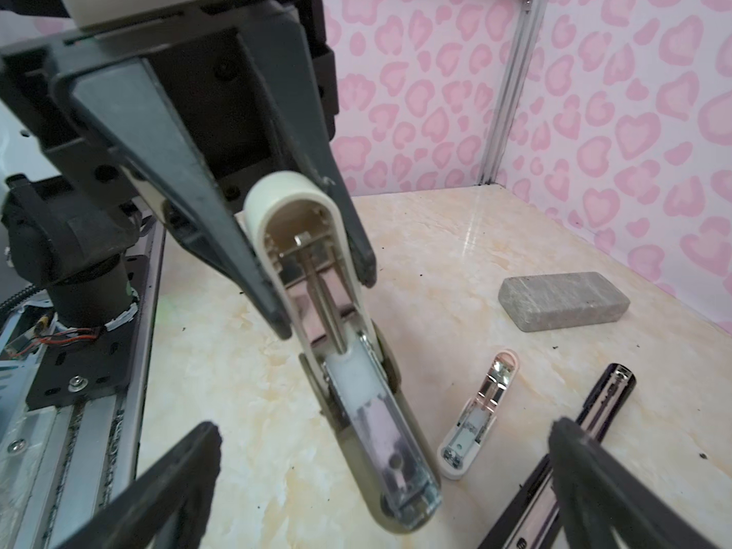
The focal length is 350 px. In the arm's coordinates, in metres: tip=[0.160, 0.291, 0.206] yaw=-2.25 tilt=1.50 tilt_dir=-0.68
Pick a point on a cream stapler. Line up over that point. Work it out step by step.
Cream stapler: pixel (389, 440)
Going straight down, the gripper lands at: (376, 457)
Offset right in the image ~ 0.003 m
Offset up in the image ~ 0.004 m
Image right, in the arm's axes = (cos(yaw), sin(yaw)) = (cos(-2.25), sin(-2.25)) = (-0.628, -0.778)
Image up, in the arm's axes = (-sin(yaw), cos(yaw)) = (0.778, -0.628)
Move = offset right * image right + offset up * image up = 0.003 * (-0.628, -0.778) + 0.004 * (0.778, -0.628) = (0.001, -0.005) m
Target = tip + move = (0.160, 0.291) + (0.001, -0.005) = (0.161, 0.286) m
Distance to move = sqrt(0.001**2 + (-0.005)**2) = 0.005 m
Lined up already (within 0.02 m)? 0.005 < 0.02, so yes
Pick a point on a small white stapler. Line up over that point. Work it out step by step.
Small white stapler: pixel (479, 413)
Going straight down, the gripper lands at: (376, 457)
Offset right in the image ~ 0.108 m
Offset up in the image ~ 0.137 m
Image right, in the arm's axes = (cos(yaw), sin(yaw)) = (cos(-2.25), sin(-2.25)) = (-0.628, -0.778)
Image up, in the arm's axes = (-sin(yaw), cos(yaw)) = (0.778, -0.628)
Move = offset right * image right + offset up * image up = 0.108 * (-0.628, -0.778) + 0.137 * (0.778, -0.628) = (0.039, -0.170) m
Target = tip + move = (0.160, 0.291) + (0.039, -0.170) = (0.199, 0.121) m
Distance to move = sqrt(0.039**2 + (-0.170)**2) = 0.174 m
Lined up already (within 0.02 m)? 0.174 >= 0.02, so no
